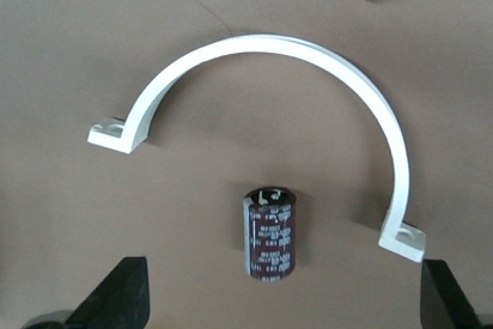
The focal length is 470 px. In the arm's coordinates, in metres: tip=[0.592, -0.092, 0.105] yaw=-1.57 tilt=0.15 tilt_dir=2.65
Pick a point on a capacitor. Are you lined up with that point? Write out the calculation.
Capacitor: pixel (268, 230)
Going straight down, the gripper lands at: (310, 170)
Error right in the image ≈ -0.021 m
Error up in the image ≈ -0.025 m
Image right, in the arm's axes = (cos(yaw), sin(yaw)) = (cos(-1.57), sin(-1.57)) = (0.001, -1.000)
Image up, in the arm's axes = (-sin(yaw), cos(yaw)) = (1.000, 0.001)
Move = error right × image right + error up × image up = -0.021 × (0.001, -1.000) + (-0.025) × (1.000, 0.001) = (-0.025, 0.021) m
New position = tip + move = (0.592, -0.092) + (-0.025, 0.021) = (0.567, -0.071) m
Length of the move = √((-0.025)² + 0.021²) = 0.033 m
Lined up (within 0.02 m)? 0.033 ≥ 0.02, so no
